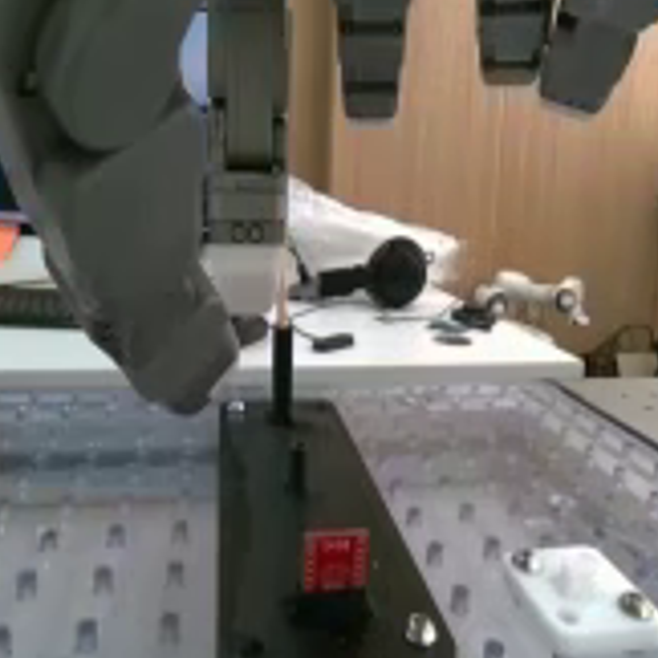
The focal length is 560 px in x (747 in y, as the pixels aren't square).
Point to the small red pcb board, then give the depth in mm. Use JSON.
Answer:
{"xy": [335, 558], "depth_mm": 171}

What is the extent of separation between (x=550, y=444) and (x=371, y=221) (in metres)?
0.822

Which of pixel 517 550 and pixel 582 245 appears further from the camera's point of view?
pixel 582 245

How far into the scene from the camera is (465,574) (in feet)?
0.689

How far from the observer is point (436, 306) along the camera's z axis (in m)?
1.047

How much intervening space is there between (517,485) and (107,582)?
7.38 inches

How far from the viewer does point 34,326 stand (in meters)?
0.784

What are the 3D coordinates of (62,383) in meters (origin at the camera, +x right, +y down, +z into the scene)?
(-0.301, 0.046, 0.635)

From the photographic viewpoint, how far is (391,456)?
300 millimetres

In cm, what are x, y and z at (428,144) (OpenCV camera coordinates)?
(48.3, -67.7, 266.4)

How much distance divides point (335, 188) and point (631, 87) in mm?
1643

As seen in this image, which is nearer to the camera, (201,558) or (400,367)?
(201,558)

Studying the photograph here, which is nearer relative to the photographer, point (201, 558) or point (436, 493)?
point (201, 558)

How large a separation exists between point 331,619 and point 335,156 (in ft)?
8.256

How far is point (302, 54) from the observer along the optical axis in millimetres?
2677

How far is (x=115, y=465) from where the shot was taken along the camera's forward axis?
27.8cm

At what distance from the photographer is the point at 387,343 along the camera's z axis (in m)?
0.808

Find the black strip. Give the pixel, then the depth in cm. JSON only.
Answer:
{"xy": [261, 489], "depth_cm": 24.3}

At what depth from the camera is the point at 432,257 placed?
1110mm
